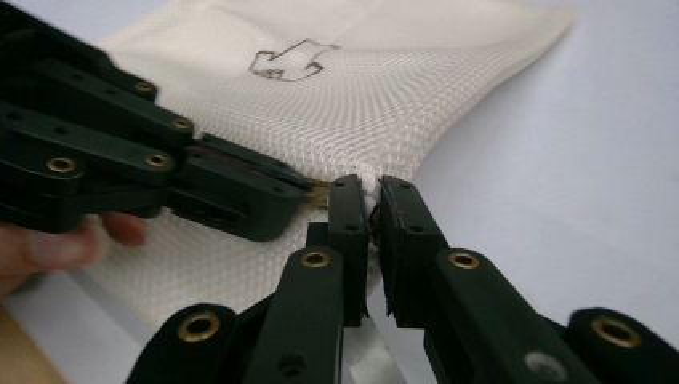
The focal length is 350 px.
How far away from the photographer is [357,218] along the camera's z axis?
3.24 inches

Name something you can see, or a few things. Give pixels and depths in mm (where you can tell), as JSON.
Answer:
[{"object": "cloth", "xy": [361, 96]}, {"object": "drawing", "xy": [289, 61], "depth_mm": 247}]

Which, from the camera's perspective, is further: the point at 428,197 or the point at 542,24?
the point at 542,24

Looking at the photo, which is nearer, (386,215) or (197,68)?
(386,215)

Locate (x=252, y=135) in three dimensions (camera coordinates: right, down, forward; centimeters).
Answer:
(-3.7, -2.4, 15.0)

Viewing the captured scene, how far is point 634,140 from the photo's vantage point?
194 millimetres

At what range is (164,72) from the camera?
0.244m

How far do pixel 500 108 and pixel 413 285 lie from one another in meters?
0.173

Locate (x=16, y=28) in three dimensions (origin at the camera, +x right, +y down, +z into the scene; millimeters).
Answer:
(-102, -52, 110)

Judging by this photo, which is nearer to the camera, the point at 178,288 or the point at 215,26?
the point at 178,288

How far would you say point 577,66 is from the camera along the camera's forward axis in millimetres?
236

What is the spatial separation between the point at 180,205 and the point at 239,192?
0.017 meters

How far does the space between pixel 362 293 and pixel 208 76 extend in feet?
0.705

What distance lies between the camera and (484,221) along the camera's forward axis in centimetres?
16.5

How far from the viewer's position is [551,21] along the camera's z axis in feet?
0.872

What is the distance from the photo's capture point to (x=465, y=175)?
0.182m

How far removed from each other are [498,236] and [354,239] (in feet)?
0.360

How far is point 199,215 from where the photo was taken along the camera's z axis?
0.326ft
